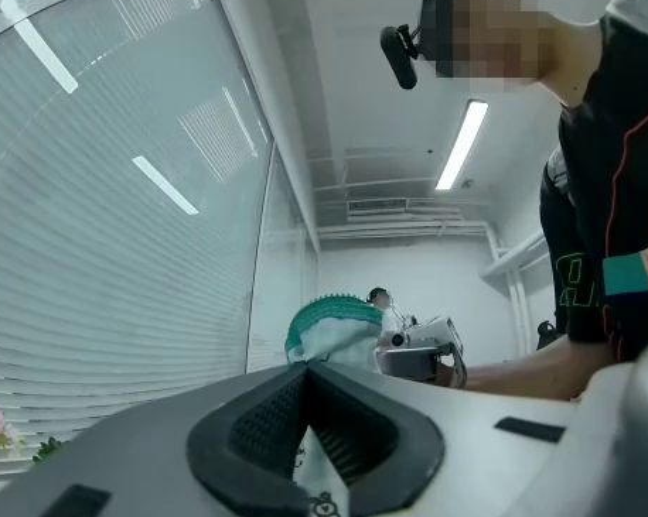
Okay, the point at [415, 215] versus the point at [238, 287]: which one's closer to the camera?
The point at [238, 287]
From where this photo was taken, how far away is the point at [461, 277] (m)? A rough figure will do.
Roughly 3.4 m
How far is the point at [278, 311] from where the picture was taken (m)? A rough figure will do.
Roughly 1.3 m
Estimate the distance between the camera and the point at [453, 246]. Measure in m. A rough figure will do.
Roughly 3.7 m
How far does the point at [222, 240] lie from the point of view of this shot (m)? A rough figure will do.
Roughly 0.7 m
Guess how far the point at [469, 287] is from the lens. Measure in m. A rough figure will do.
Roughly 3.4 m
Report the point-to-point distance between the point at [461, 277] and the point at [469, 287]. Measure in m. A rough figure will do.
Roughly 0.2 m
